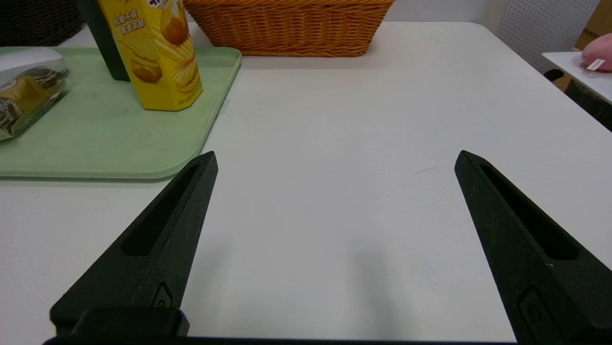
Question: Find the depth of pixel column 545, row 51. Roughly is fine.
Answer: ~1.28 metres

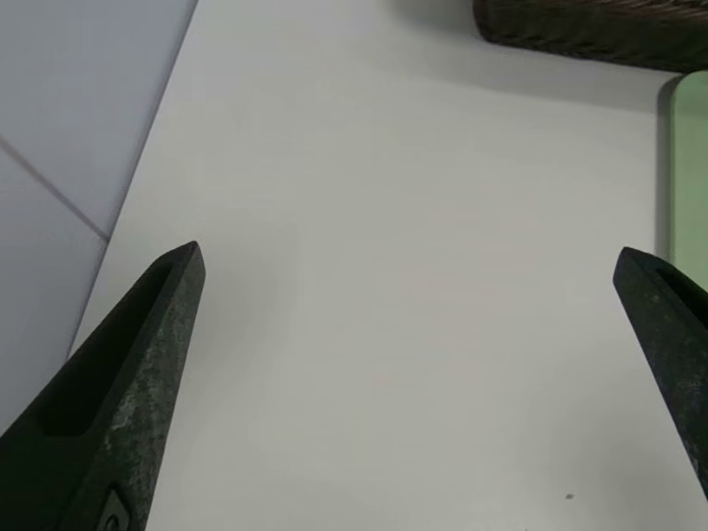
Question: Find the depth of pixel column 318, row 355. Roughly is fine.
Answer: ~0.40 metres

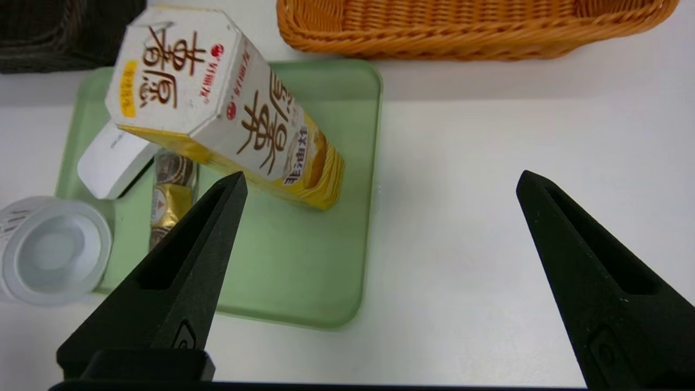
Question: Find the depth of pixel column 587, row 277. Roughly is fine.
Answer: ~0.08 metres

